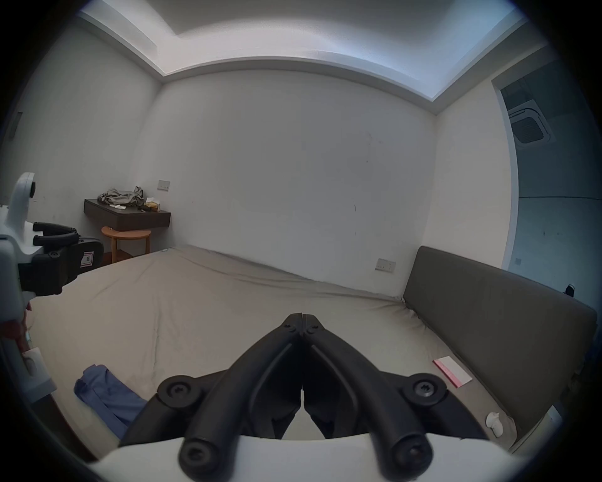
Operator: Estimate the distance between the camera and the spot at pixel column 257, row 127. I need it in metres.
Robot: ~1.28 metres
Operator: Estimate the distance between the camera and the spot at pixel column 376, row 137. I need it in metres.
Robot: ~1.25 metres
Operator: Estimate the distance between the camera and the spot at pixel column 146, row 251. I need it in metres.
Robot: ~1.13 metres
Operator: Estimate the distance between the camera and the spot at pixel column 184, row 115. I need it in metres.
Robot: ~1.28 metres
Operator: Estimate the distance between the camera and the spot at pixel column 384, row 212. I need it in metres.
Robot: ~1.33 metres
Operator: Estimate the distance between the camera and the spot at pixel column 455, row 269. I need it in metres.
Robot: ~0.82 metres
